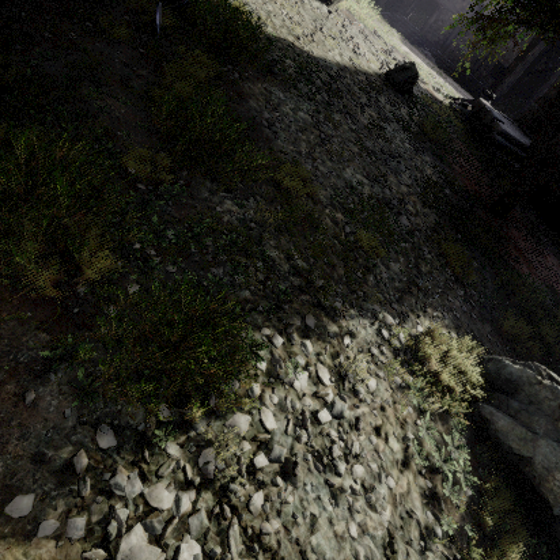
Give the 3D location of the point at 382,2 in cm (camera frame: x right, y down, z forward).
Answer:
(608, -1650, 2407)

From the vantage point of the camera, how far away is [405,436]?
539 centimetres

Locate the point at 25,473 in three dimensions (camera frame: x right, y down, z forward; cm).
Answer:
(-181, 135, 324)

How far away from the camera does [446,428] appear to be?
5.87m

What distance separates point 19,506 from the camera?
311 centimetres

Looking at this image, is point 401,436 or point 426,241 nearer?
point 401,436

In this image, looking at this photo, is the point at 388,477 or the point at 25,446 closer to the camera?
the point at 25,446

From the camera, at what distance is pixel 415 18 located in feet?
98.3

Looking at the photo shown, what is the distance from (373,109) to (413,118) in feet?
7.98

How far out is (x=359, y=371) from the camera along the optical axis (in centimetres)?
527

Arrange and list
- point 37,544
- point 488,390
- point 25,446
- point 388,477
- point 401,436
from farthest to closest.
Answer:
point 488,390, point 401,436, point 388,477, point 25,446, point 37,544

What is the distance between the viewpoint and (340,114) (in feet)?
33.3

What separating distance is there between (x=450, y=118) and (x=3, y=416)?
1724 cm

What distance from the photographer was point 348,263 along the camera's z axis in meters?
6.60

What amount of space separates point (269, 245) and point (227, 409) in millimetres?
2434

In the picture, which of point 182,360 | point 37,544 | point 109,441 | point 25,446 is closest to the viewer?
point 37,544

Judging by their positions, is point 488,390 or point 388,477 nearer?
point 388,477

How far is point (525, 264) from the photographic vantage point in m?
11.3

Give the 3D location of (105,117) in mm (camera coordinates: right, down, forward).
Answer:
(-2396, -2244, 5691)

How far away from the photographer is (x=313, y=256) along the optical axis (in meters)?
6.31

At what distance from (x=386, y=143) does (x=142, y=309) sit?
849 centimetres

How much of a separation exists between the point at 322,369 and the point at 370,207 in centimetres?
387

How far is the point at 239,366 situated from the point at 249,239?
1889 mm
